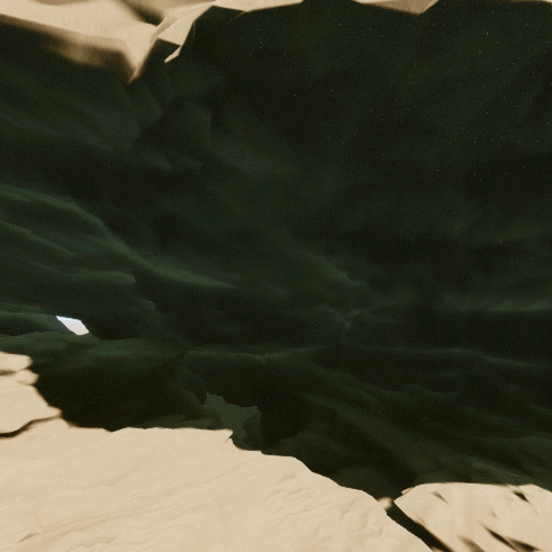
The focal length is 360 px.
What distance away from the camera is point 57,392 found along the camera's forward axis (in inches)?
331

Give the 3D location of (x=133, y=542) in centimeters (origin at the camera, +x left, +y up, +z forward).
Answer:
(131, -246, 318)

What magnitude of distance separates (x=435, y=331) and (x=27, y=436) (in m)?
9.06

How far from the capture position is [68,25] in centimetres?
585

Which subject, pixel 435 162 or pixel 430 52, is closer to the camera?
pixel 430 52

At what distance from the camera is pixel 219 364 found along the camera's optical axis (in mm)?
15235

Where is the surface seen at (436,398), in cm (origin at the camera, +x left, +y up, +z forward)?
(-526, -402, 1122)

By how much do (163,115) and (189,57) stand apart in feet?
3.86

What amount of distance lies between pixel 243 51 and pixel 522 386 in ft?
31.5

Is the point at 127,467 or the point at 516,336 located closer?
the point at 127,467

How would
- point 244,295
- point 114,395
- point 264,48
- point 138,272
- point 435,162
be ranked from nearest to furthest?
point 264,48, point 435,162, point 114,395, point 244,295, point 138,272

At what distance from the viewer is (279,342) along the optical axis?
11.7m

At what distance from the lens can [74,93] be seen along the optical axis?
6448 mm

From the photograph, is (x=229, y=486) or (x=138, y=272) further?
(x=138, y=272)

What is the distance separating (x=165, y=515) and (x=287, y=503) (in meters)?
1.41

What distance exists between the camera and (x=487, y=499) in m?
7.04

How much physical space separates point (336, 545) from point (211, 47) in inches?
244

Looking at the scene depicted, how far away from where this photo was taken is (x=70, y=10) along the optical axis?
6081 millimetres

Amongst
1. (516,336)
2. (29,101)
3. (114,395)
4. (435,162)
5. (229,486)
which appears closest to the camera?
(229,486)

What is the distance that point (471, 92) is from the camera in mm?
5236

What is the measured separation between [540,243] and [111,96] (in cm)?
791

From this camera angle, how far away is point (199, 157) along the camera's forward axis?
21.4 feet

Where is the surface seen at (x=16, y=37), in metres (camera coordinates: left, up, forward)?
(3.89, 3.55, 5.92)
